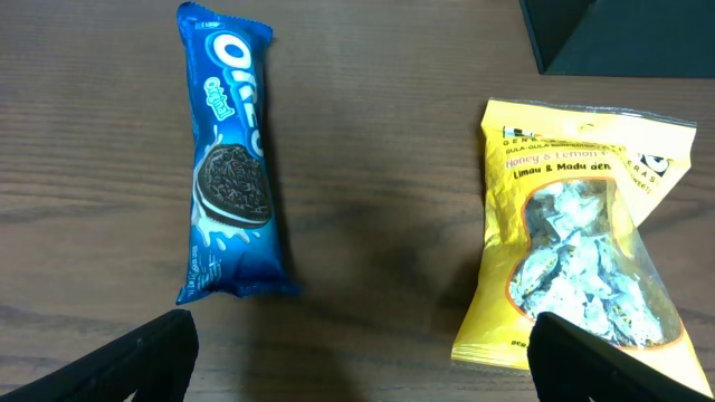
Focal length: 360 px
**Question:** Under 45 centimetres from the camera, the spot at pixel <149, 267>? (yes/no)
**Answer:** Yes.

**Question:** 12 centimetres — is the spot at pixel <637, 365> closer than that to the camera? (yes/no)
**Answer:** Yes.

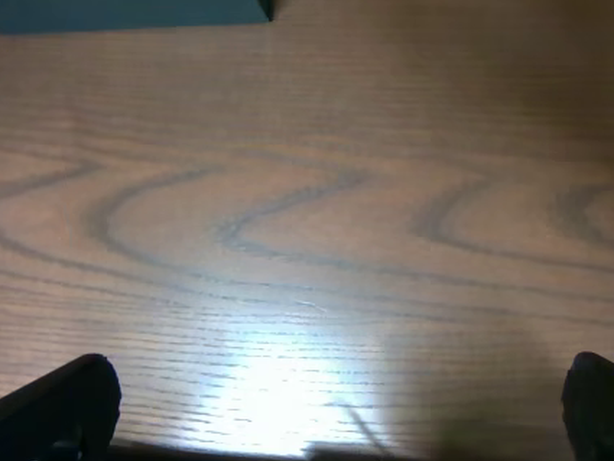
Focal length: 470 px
**Question:** Under 80 centimetres from the camera, the spot at pixel <83, 210>? (yes/no)
**Answer:** Yes.

**Question:** 20 centimetres — is the spot at pixel <15, 395> closer than that to the camera? (yes/no)
**Answer:** Yes.

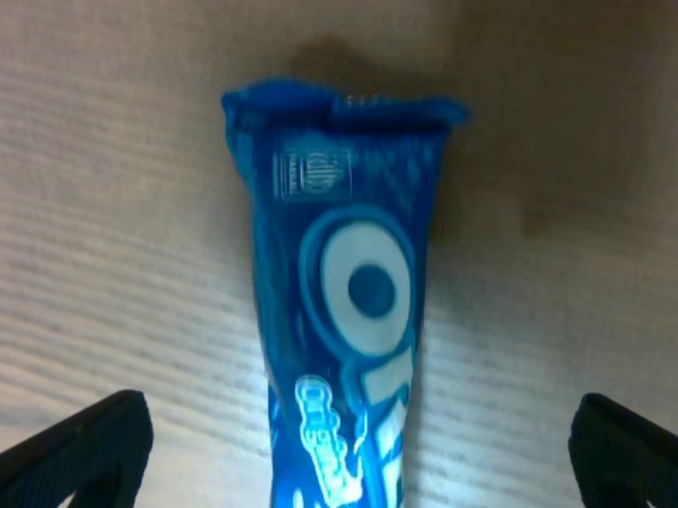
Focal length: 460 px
**Question:** Under 20 centimetres from the camera, the spot at pixel <550, 473>? (yes/no)
**Answer:** Yes.

**Question:** 28 centimetres — is the spot at pixel <495, 376> closer than that to the camera? (yes/no)
**Answer:** Yes.

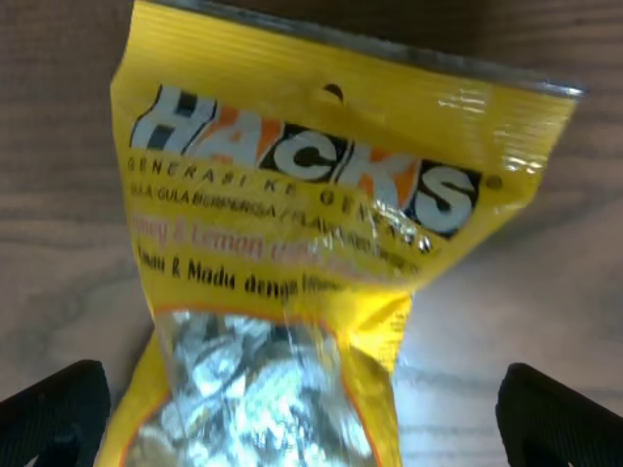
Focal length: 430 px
**Question:** Under 20 centimetres from the camera, the spot at pixel <200, 288>? (yes/no)
**Answer:** Yes.

**Question:** 20 centimetres — is the spot at pixel <170, 250> closer than that to the camera? (yes/no)
**Answer:** Yes.

